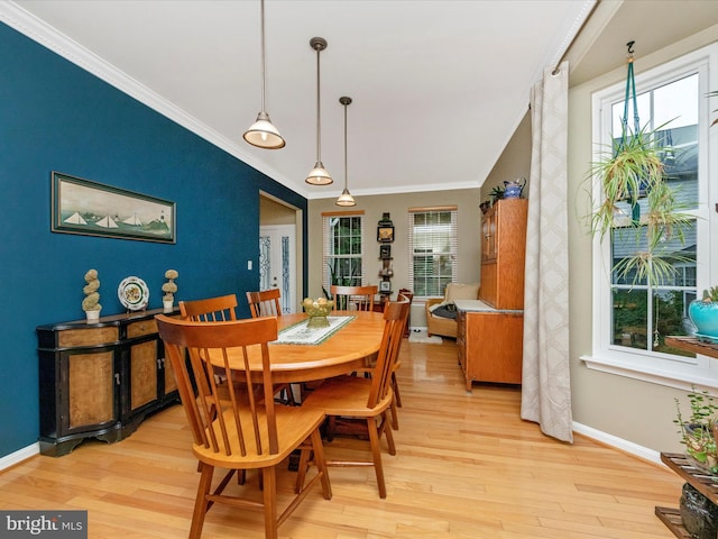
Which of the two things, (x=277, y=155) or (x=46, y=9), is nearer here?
(x=46, y=9)

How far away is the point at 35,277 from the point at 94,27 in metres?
1.64

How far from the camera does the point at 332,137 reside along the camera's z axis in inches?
137

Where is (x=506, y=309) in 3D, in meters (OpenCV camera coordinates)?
(1.36, 0.37, 2.79)

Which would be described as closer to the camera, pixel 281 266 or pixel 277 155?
pixel 277 155

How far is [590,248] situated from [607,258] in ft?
0.38

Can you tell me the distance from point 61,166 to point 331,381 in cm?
229

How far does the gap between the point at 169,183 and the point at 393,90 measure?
2209mm

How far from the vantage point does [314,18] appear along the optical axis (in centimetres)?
184

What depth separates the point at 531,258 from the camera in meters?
2.24

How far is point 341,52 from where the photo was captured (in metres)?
2.12

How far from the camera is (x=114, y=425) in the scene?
6.66 ft

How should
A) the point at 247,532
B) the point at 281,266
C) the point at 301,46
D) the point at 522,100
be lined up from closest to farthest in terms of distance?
the point at 247,532 < the point at 301,46 < the point at 522,100 < the point at 281,266

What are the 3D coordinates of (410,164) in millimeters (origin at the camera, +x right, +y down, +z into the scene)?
(747, -1535, 4418)

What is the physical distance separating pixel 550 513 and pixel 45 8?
3.88 m

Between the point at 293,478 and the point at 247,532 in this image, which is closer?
the point at 247,532

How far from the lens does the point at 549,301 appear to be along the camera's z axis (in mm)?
2102

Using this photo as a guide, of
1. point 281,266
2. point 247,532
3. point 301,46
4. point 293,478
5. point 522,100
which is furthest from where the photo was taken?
point 281,266

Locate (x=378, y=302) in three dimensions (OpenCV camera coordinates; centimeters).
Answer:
(35, 59, 539)

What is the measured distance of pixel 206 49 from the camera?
212cm

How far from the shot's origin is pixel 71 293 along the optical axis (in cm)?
206

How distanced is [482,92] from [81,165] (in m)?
3.17

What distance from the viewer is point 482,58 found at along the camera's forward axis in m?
2.19
